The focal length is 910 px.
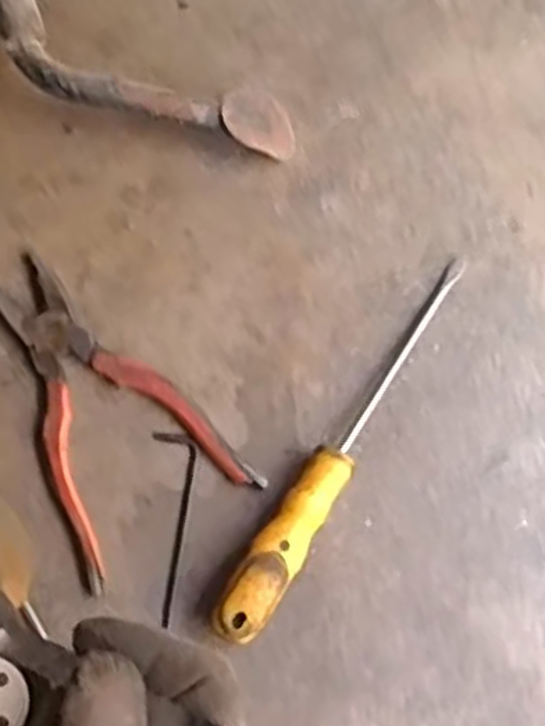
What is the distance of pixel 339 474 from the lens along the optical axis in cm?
48.3

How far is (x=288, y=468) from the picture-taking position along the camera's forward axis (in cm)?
50.6

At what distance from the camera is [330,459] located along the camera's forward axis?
483mm

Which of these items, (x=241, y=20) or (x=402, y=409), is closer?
(x=402, y=409)

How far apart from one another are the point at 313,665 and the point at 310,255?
0.231m

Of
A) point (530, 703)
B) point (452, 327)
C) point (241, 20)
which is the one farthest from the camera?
point (241, 20)

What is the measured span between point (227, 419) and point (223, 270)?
8.7cm

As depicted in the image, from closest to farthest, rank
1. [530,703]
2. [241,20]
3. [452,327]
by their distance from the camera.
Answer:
[530,703]
[452,327]
[241,20]

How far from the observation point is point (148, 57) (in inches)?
22.34

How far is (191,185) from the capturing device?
1.794ft

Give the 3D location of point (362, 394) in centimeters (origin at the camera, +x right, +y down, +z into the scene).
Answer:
(5.1, 1.8, 51.2)

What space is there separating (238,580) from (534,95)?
13.38 inches

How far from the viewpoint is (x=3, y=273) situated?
53.2cm

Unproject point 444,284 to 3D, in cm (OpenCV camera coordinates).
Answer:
(9.9, -4.5, 52.8)

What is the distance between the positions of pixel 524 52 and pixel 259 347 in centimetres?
24.7

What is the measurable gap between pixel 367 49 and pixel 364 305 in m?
0.165

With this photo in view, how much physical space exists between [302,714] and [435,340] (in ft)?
0.714

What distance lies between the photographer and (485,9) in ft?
1.873

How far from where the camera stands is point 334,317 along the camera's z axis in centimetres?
52.7

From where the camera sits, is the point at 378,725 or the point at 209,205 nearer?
the point at 378,725

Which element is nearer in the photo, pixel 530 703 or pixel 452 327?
pixel 530 703

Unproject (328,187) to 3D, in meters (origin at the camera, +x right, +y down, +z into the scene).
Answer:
(0.033, -0.105, 0.544)

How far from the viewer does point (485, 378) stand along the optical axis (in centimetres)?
51.9
